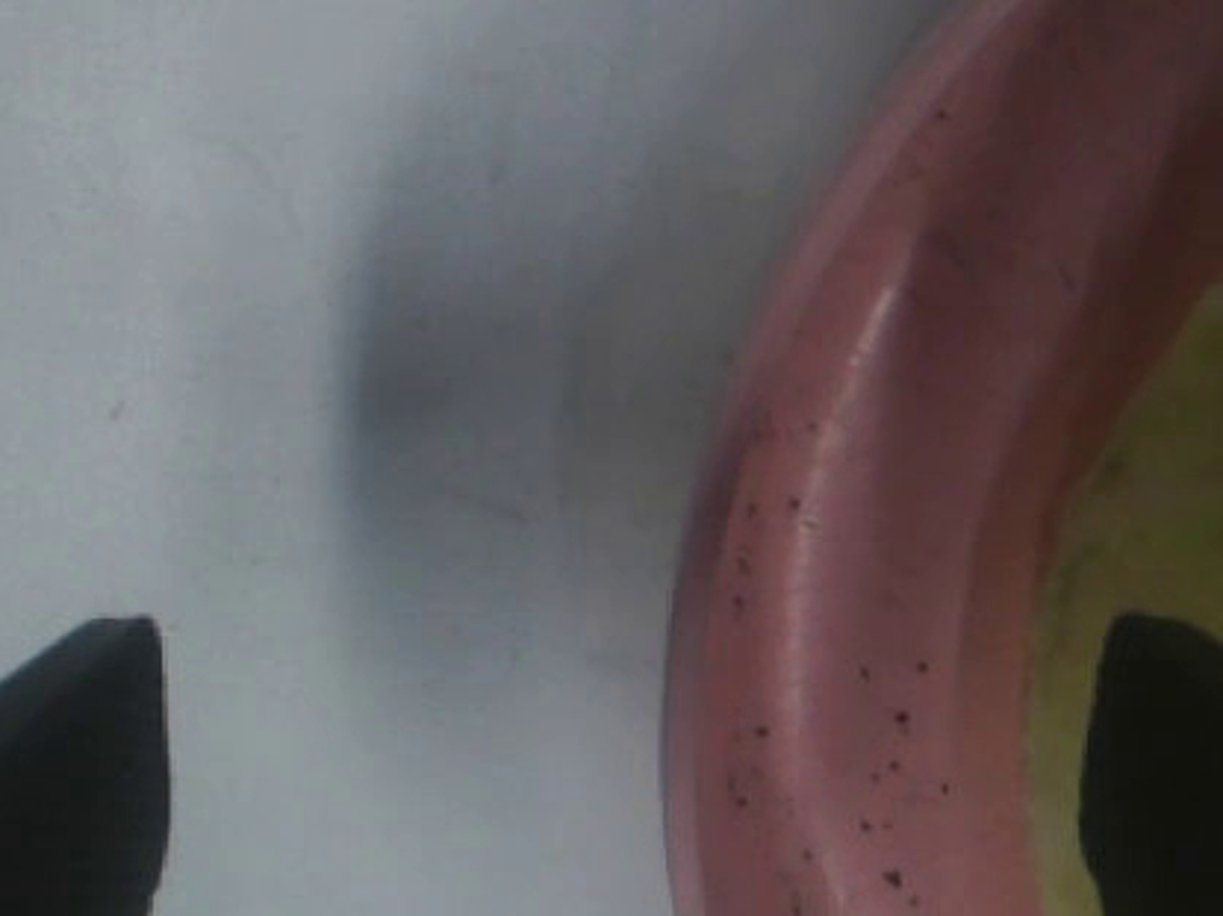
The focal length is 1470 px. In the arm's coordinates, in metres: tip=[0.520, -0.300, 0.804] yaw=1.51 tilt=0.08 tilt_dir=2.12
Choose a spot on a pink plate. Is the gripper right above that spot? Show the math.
Pink plate: pixel (1083, 148)
Going straight down, the gripper lands at: (594, 469)
Gap right in the image ≈ 0.049 m
Gap up in the image ≈ 0.040 m
Image right, in the arm's axes = (cos(yaw), sin(yaw)) = (cos(1.51), sin(1.51)) = (0.061, 0.998)
Image up, in the arm's axes = (-sin(yaw), cos(yaw)) = (-0.998, 0.061)
Move = gap right · image right + gap up · image up = 0.049 · (0.061, 0.998) + 0.040 · (-0.998, 0.061) = (-0.037, 0.051) m
Goal = tip + move = (0.520, -0.300) + (-0.037, 0.051) = (0.483, -0.249) m
Distance to move = √((-0.037)² + 0.051²) = 0.063 m
Lined up (within 0.02 m)? 0.063 ≥ 0.02, so no
